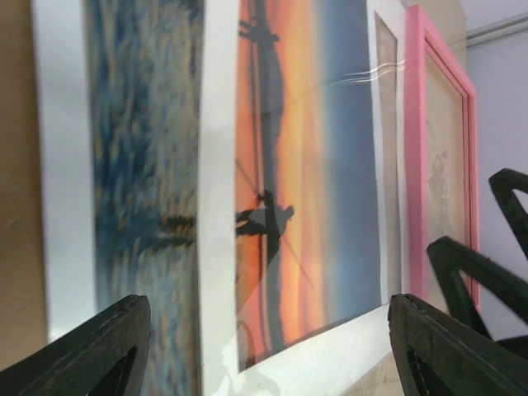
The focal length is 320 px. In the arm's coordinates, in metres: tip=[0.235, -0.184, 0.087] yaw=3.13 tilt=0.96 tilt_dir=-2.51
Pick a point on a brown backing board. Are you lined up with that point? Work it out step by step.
Brown backing board: at (15, 123)
Going straight down, the gripper lands at: (147, 283)
Offset right in the image: about -0.050 m
Offset up in the image: about 0.062 m
Image right, in the arm's axes = (cos(yaw), sin(yaw)) = (cos(3.13), sin(3.13)) = (-1.000, 0.012)
Image up, in the arm's axes = (-sin(yaw), cos(yaw)) = (-0.012, -1.000)
Move = offset right * image right + offset up * image up = -0.050 * (-1.000, 0.012) + 0.062 * (-0.012, -1.000) = (0.049, -0.063) m
Target = tip + move = (0.235, -0.184) + (0.049, -0.063) = (0.284, -0.247) m
Distance to move = sqrt(0.049^2 + (-0.063)^2) = 0.080 m
Lined up (within 0.02 m)? 0.080 >= 0.02, so no
